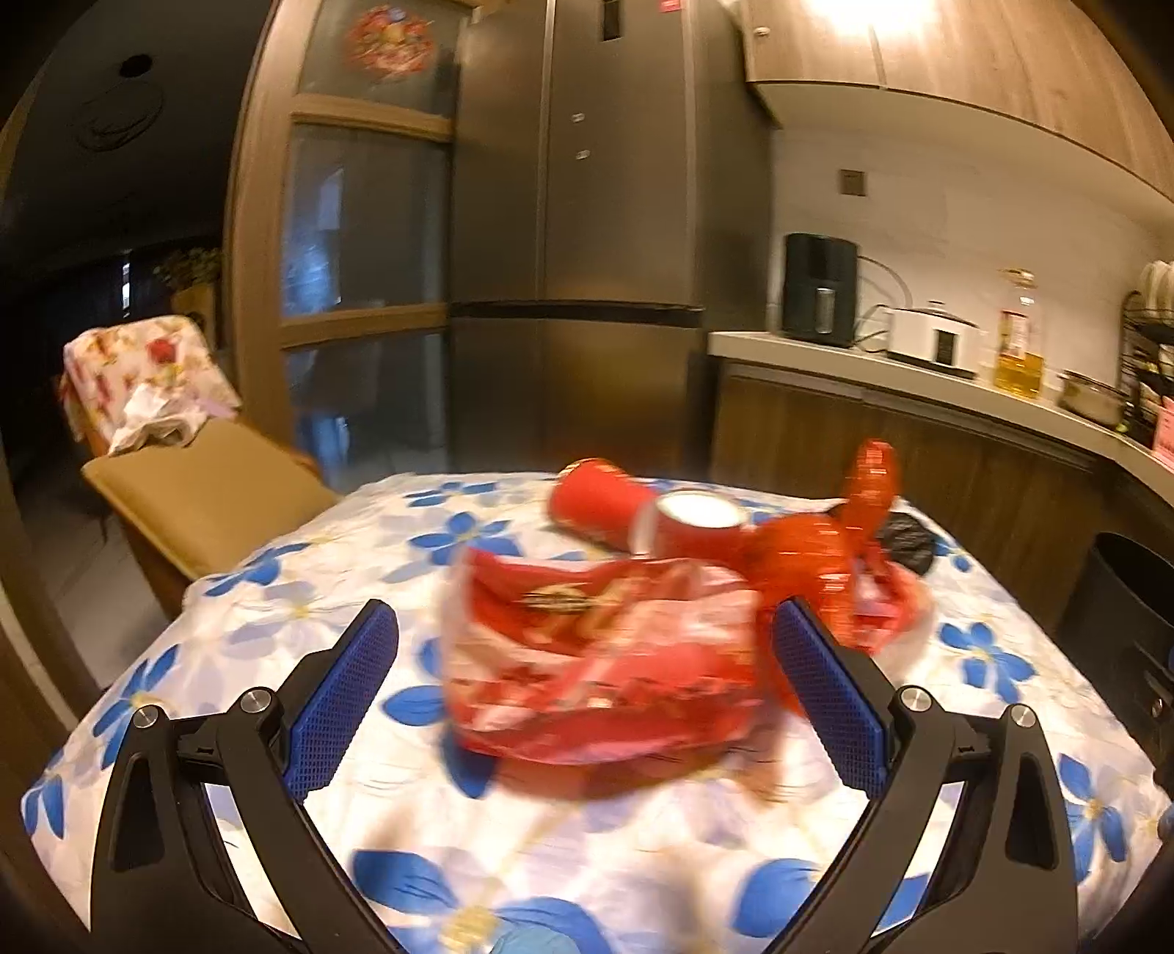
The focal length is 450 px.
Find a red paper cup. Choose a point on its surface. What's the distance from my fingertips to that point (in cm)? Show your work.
Where the fingertips would meet: pixel (583, 598), depth ≈ 13.1 cm
Red paper cup: pixel (596, 501), depth ≈ 35.7 cm
Ahead = object depth − fingertip depth = 35.7 − 13.1 = 22.6 cm
Right of the fingertips ≈ 1.0 cm
Down from the fingertips ≈ -1.8 cm
Straight-line distance = √(ahead² + right² + down²) = √(22.6² + 1.0² + (-1.8)²) = 22.7 cm
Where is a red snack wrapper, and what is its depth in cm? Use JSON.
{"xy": [613, 660], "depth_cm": 16.7}
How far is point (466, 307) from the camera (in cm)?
113.6
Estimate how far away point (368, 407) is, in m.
1.138
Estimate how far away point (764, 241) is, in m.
1.139
